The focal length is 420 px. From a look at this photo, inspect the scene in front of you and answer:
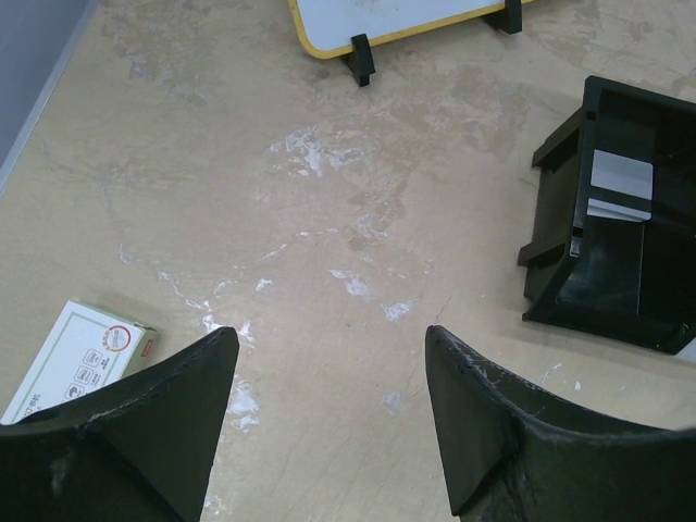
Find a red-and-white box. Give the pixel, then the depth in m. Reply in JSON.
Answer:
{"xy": [76, 359], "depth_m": 0.275}

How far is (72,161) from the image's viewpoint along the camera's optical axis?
0.338 m

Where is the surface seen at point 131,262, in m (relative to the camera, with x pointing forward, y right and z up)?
(0.325, -0.172, 0.002)

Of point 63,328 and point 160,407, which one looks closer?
point 160,407

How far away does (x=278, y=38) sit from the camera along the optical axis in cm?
37.7

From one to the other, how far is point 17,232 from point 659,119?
1.647 ft

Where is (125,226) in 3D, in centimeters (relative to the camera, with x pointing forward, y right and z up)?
(33.1, -18.0, 3.0)

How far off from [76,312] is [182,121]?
17.4 centimetres

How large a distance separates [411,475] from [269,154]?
10.86 inches

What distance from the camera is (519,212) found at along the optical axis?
36.2cm

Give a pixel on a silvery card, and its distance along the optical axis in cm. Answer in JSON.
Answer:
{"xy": [620, 185], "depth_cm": 36.4}

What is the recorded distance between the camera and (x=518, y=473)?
0.225 ft

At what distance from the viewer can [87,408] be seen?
0.077 metres

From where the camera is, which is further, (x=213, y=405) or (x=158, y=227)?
(x=158, y=227)

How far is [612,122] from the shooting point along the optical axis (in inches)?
13.12

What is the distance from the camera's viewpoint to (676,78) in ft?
1.334

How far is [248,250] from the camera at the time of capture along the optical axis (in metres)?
0.335

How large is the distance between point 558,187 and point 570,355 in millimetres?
135

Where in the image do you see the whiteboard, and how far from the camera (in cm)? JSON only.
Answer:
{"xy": [402, 16], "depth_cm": 35.3}

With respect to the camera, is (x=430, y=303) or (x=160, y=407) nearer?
(x=160, y=407)
